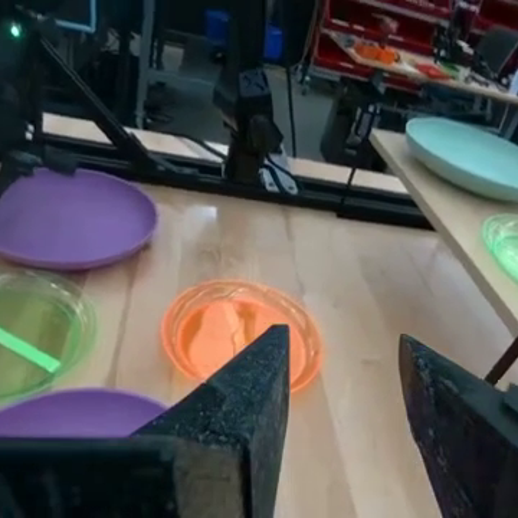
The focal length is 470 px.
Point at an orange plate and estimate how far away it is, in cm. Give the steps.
Location: (225, 311)
Endpoints: (161, 324), (322, 341)
Span in the image = √((322 − 161)² + (341 − 324)²) = 162 px
Physical span ≈ 15.8 cm
Depth = focal length × physical span ÷ span in the image = 470 × 15.8 ÷ 162 = 45.8 cm
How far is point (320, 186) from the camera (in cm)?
73.5
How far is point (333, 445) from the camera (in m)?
0.384
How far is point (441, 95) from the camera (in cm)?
329.4
